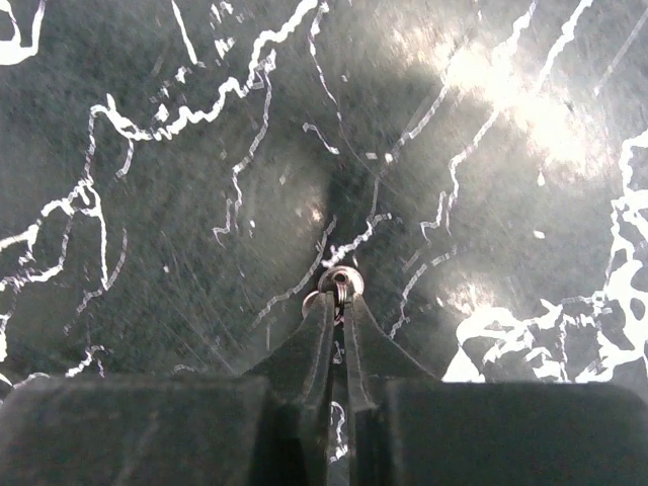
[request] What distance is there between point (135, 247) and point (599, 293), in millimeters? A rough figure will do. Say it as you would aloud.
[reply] One hundred sixty-two millimetres.
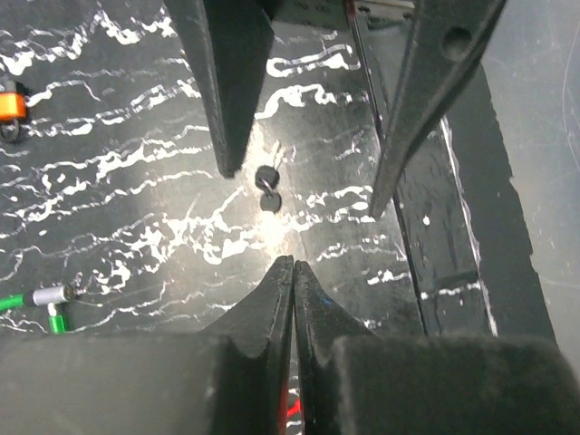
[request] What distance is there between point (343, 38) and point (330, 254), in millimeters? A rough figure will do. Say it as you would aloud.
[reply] Two hundred forty-one millimetres.
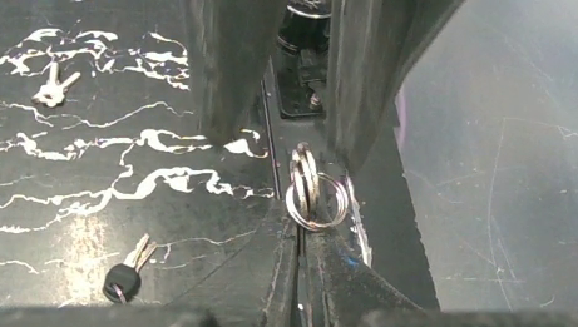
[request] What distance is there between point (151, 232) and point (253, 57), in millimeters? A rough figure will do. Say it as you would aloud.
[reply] Three hundred thirty-two millimetres.
